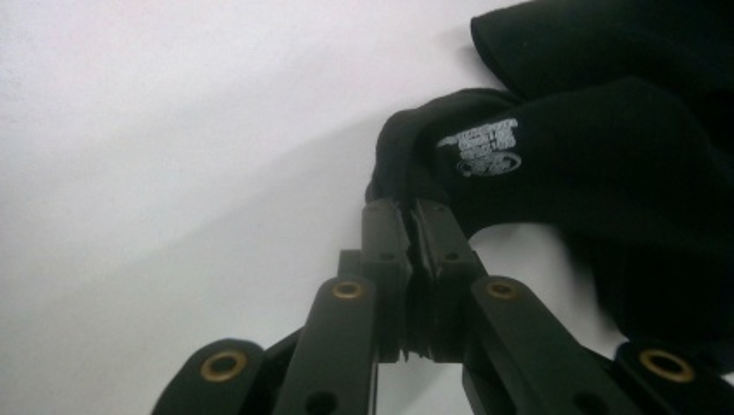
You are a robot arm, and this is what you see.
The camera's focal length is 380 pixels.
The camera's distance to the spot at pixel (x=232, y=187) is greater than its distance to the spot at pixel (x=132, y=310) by 3.3 cm.
